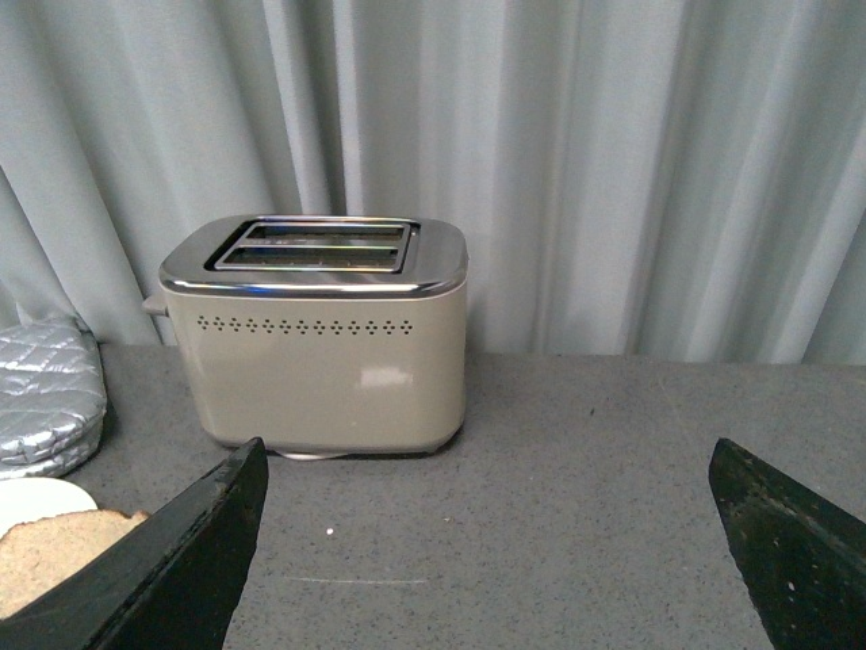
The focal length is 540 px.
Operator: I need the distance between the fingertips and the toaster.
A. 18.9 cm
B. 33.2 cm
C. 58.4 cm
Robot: B
